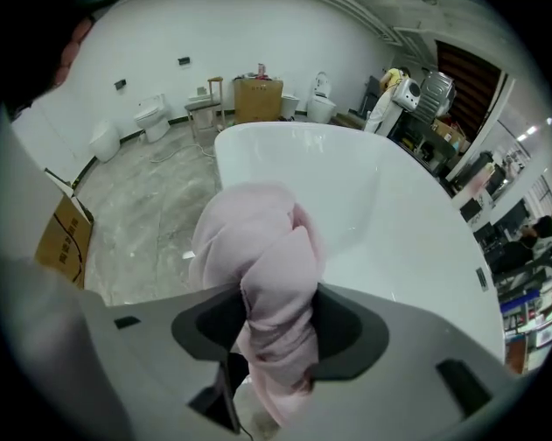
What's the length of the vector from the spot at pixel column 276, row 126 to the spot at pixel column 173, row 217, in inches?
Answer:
About 35.6 inches.
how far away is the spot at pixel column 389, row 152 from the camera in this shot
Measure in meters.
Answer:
The spot at pixel column 389, row 152 sits about 0.420 meters away.
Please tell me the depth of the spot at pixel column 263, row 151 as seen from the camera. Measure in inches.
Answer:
11.9 inches or so.
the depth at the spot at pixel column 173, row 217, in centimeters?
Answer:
79.4 centimeters, roughly.
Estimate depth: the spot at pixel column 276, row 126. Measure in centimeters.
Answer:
I'd estimate 28.2 centimeters.
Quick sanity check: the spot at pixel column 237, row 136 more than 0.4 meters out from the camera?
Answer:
No.
